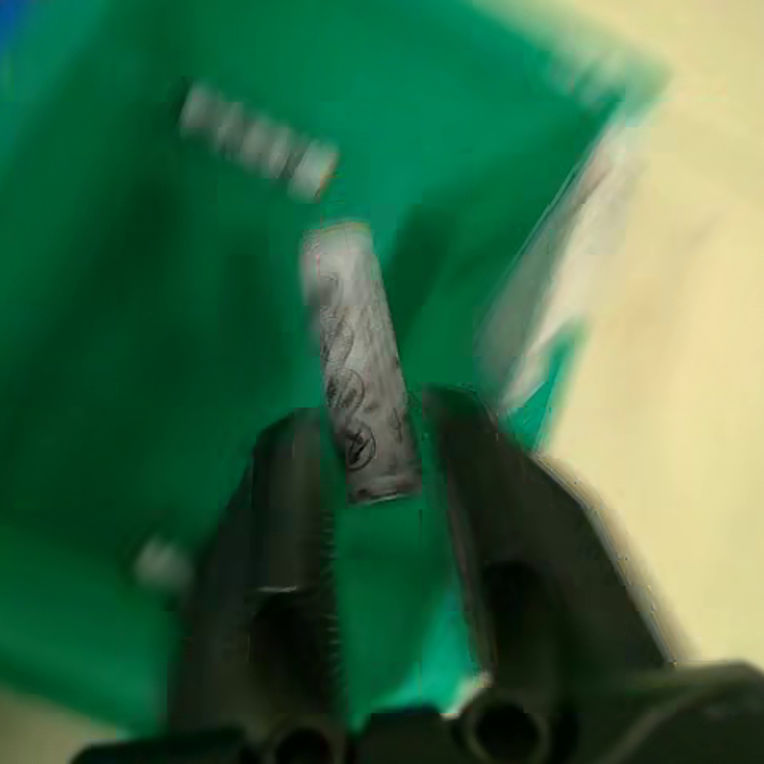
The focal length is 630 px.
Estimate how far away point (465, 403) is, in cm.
9.1
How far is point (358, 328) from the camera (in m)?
0.115
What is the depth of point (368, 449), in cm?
10.5
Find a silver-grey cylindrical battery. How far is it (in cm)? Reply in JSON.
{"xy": [343, 285], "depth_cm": 11.8}
